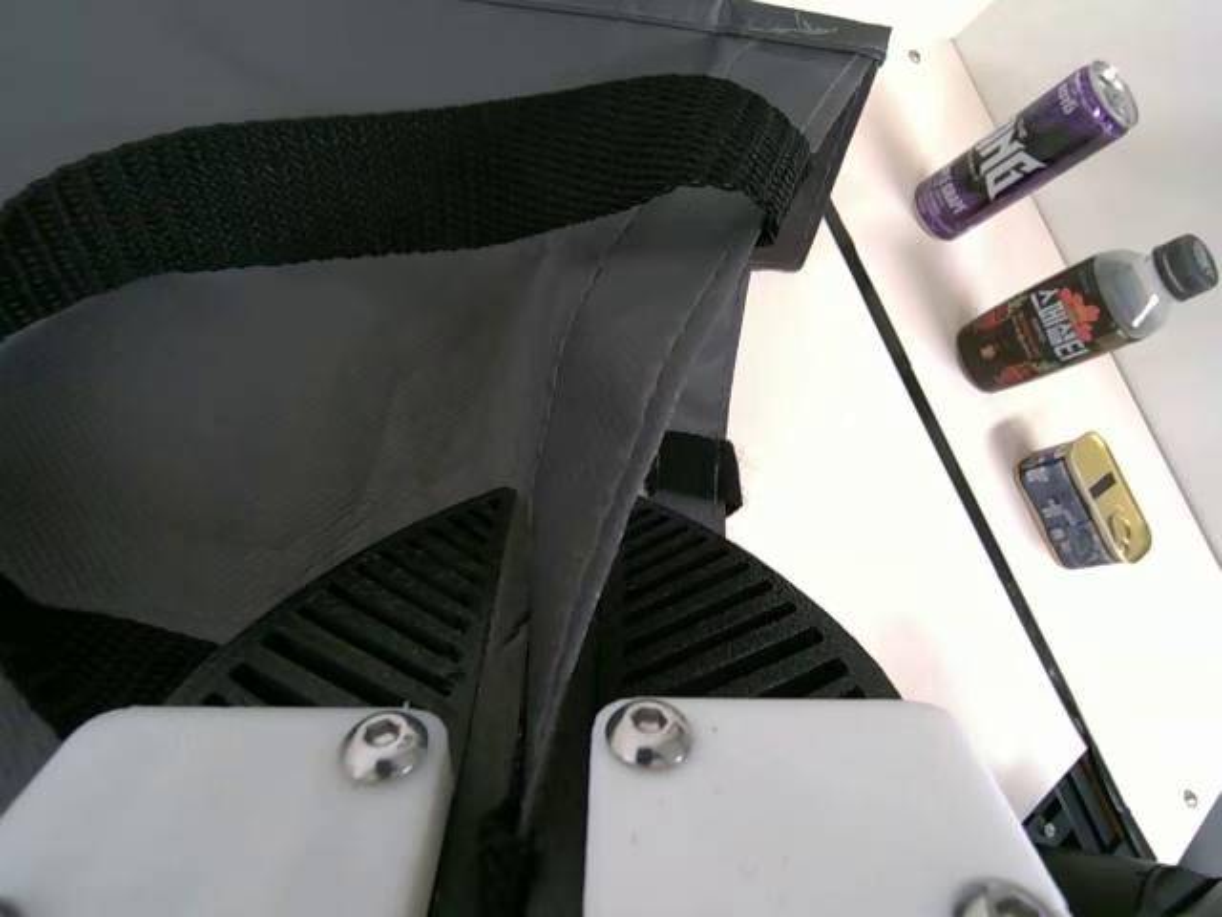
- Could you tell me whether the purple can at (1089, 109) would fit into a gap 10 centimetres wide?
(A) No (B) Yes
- B
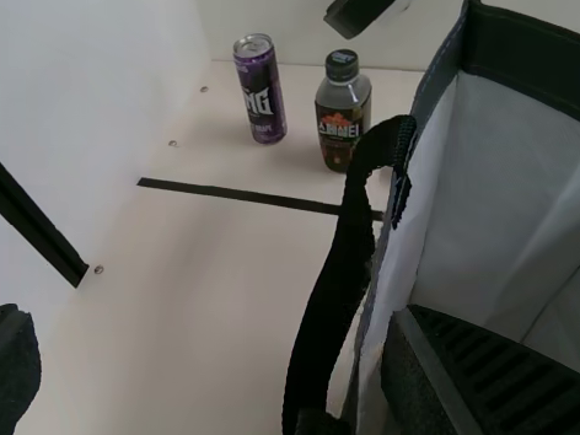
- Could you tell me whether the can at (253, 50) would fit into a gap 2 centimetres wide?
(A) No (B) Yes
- A
